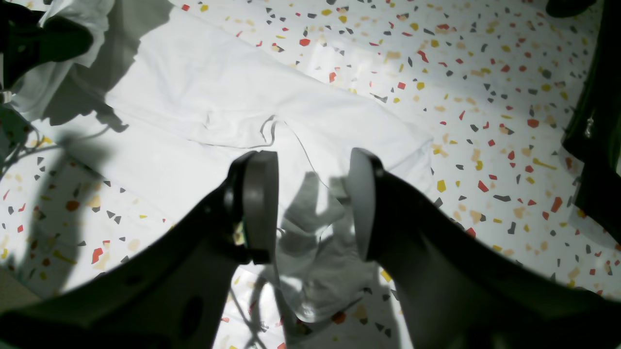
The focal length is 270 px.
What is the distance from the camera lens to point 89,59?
11.72 inches

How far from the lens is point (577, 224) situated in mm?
302

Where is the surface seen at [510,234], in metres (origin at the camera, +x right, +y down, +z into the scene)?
(0.225, 0.067, 0.296)

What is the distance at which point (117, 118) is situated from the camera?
0.318m

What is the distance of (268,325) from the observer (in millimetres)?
272

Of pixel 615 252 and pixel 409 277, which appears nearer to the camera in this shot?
pixel 409 277

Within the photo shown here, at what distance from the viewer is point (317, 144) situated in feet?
1.022

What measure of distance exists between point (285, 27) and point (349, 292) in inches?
13.27

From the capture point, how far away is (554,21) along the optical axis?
0.360 meters

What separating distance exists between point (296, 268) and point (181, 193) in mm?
153

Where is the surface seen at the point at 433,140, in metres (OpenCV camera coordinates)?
(0.150, -0.042, 0.322)

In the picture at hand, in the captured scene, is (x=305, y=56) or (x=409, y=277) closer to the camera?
(x=409, y=277)

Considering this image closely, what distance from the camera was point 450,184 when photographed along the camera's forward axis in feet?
1.011

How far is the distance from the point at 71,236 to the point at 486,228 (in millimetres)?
461

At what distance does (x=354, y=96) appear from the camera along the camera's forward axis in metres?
0.330

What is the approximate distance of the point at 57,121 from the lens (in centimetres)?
31.7

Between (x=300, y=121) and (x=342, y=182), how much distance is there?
88 mm

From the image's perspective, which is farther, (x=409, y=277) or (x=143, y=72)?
(x=143, y=72)

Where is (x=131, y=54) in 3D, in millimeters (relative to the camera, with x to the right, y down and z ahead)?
(-226, -153, 333)

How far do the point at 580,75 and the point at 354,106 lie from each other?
0.303 m

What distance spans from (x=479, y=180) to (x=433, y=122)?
0.086m
